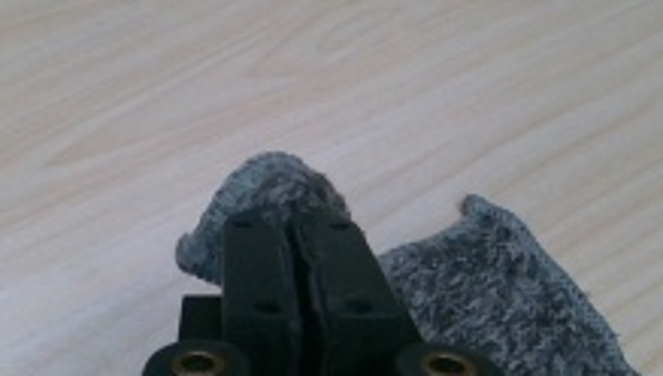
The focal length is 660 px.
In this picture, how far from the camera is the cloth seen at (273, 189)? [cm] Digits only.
11.2
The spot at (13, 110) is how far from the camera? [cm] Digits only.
20.5
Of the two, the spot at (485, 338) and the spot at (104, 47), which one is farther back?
spot at (104, 47)
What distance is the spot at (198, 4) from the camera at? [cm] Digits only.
23.9
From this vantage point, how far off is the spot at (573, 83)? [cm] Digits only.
23.7
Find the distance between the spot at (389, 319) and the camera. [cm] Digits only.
8.1
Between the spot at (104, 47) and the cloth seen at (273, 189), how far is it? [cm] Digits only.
13.9
